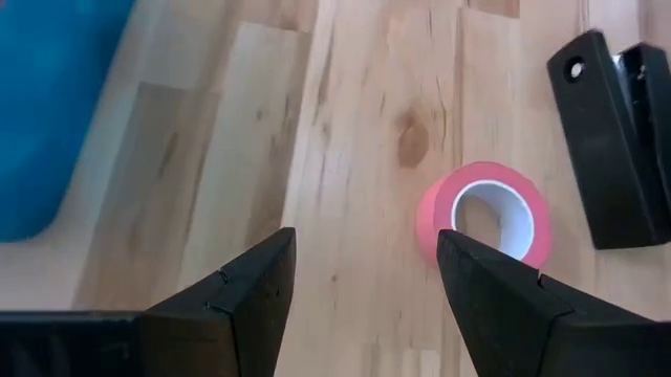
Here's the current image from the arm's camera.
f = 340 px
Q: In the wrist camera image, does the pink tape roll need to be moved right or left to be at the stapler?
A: right
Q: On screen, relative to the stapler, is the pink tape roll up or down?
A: down
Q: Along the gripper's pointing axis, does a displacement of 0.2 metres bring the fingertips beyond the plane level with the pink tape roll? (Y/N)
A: Y
